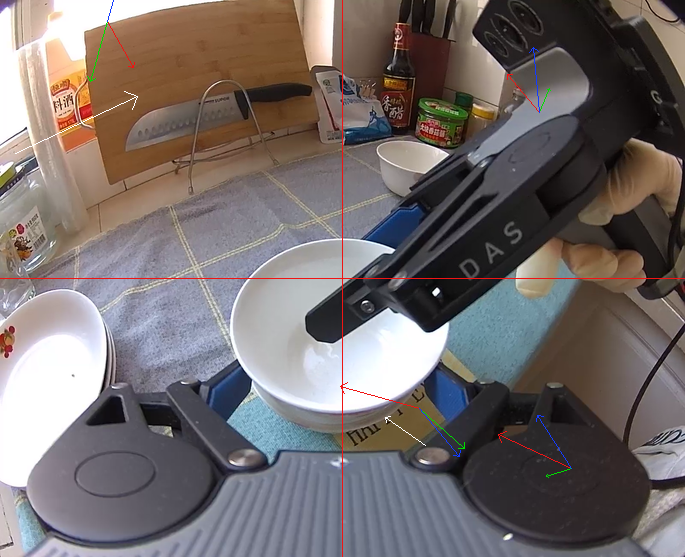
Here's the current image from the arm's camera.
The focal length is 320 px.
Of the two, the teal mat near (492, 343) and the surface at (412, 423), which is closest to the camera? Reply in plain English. Looking at the teal mat near (492, 343) and the surface at (412, 423), what sits nearer the lens is the surface at (412, 423).
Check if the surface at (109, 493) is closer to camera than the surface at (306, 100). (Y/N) Y
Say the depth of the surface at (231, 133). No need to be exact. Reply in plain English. In this image, the depth of the surface at (231, 133) is roughly 418 mm.
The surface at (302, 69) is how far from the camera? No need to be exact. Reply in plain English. The distance between the lens and the surface at (302, 69) is 447 mm.
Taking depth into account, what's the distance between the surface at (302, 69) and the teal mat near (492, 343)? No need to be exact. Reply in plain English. The surface at (302, 69) and the teal mat near (492, 343) sit about 500 mm from each other.
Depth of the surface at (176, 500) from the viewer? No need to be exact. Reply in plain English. The surface at (176, 500) is at a depth of 42 mm.
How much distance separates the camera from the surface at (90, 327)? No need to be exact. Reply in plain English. From the lens, the surface at (90, 327) is about 203 mm away.
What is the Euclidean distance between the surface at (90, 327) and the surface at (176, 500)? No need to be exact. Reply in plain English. The actual distance between the surface at (90, 327) and the surface at (176, 500) is close to 239 mm.
